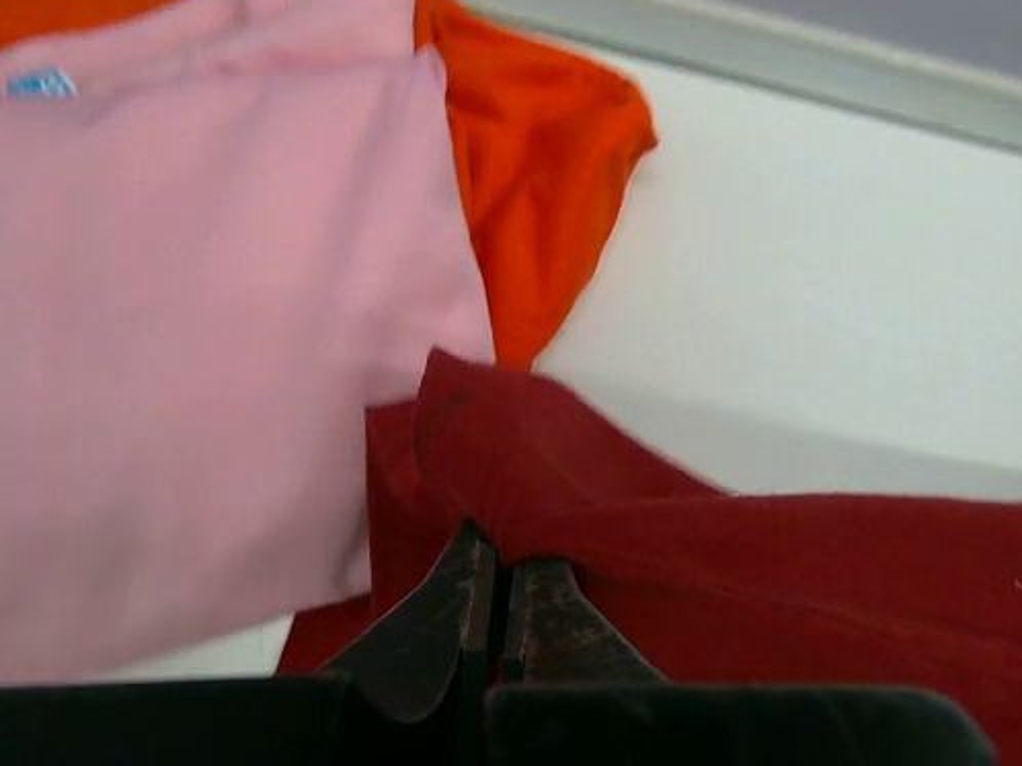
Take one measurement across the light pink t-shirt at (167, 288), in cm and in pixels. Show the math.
Real span ≈ 19.9 cm
Opposite edges: (143, 16), (199, 636)
Apparent span = √((199 - 143)² + (636 - 16)²) = 623 px
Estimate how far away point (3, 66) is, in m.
0.249
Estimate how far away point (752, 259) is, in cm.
32.4
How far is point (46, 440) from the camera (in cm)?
22.1
